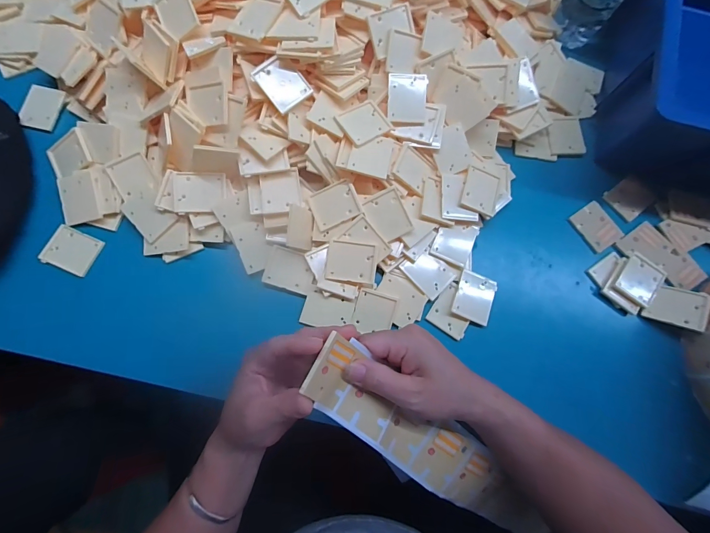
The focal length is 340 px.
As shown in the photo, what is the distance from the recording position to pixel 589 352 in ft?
1.253

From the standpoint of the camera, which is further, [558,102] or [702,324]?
[558,102]

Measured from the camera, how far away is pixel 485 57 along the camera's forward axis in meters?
0.382

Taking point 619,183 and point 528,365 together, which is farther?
point 619,183

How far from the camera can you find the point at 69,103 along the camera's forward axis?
39.2 cm

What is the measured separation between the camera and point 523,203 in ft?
1.294

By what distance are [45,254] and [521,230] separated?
51.3 cm

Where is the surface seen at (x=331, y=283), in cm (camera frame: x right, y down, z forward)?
(-2.4, 1.8, 35.1)

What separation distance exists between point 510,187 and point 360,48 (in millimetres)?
225

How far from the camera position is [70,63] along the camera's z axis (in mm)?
379

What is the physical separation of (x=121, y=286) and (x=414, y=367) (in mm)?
310

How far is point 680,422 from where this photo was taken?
35.5cm

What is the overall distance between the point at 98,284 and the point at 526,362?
0.458 meters

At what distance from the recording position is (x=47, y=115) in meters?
0.388

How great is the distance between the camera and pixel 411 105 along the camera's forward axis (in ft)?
1.199

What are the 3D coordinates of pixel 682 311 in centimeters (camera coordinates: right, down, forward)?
(34.2, 4.6, 36.0)

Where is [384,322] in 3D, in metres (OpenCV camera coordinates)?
(0.031, 0.057, 0.352)

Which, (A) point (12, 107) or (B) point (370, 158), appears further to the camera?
(A) point (12, 107)

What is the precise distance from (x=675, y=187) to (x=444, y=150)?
27.1 cm

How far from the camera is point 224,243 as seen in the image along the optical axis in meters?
0.369

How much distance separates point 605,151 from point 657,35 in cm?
11.4
